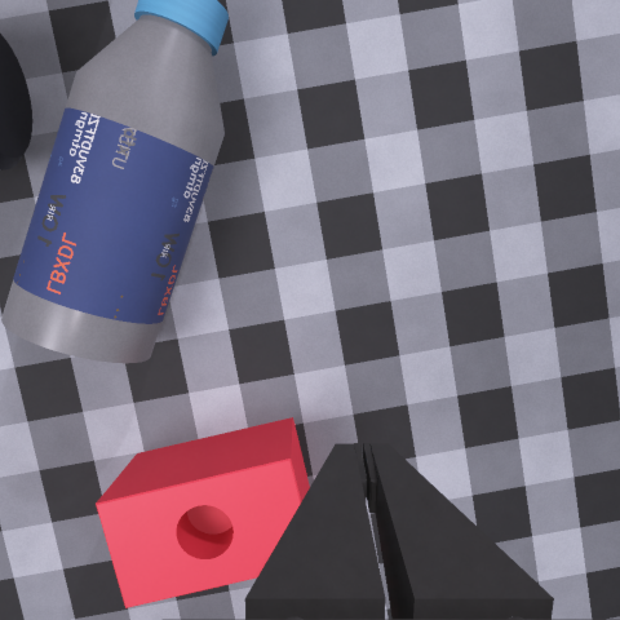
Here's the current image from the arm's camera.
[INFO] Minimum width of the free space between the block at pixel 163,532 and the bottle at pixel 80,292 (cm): 4.2
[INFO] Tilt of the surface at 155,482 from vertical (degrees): 0
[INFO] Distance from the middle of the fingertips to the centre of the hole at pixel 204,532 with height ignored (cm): 6.5
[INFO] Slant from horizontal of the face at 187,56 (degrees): 45
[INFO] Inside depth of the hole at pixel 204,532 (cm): 1.7
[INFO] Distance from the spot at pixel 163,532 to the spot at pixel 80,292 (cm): 8.8
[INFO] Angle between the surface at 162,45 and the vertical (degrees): 61
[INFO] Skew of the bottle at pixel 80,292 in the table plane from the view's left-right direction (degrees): 70
